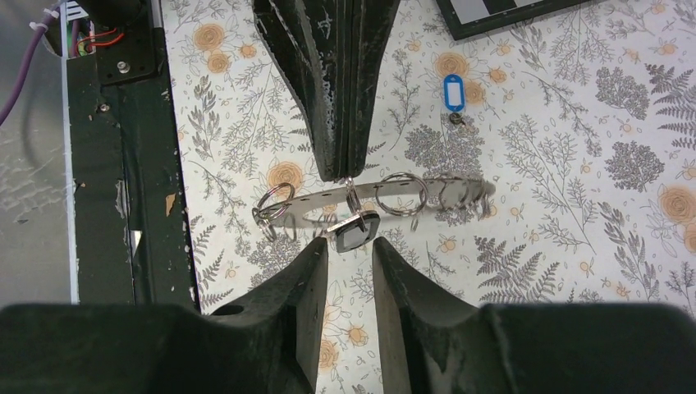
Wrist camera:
### what's the forward distance to the blue-tagged key seen at <453, 84> from the fingertips along the gripper's axis
Use centimetres. A rough figure will do. Just the number.
29

### Relative to the TCP, is the blue-tagged key seen at <453, 84> off to the right? (Y/N)
Y

